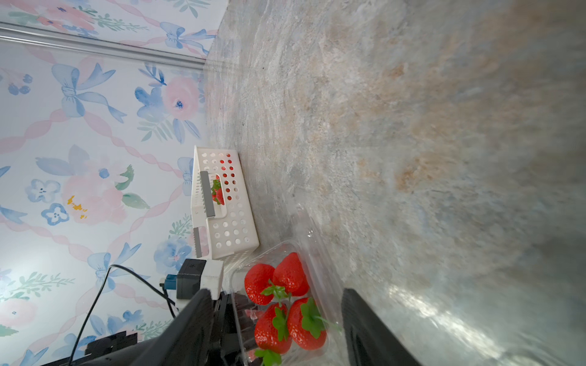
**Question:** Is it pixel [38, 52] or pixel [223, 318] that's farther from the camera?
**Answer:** Looks like pixel [38, 52].

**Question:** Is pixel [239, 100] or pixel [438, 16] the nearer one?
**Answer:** The nearer one is pixel [438, 16].

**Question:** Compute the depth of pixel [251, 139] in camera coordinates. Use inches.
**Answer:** Close to 14.4 inches.

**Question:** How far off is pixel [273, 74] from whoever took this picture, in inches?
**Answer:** 10.8 inches or so.

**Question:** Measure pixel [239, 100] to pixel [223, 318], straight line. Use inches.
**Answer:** ~13.6 inches

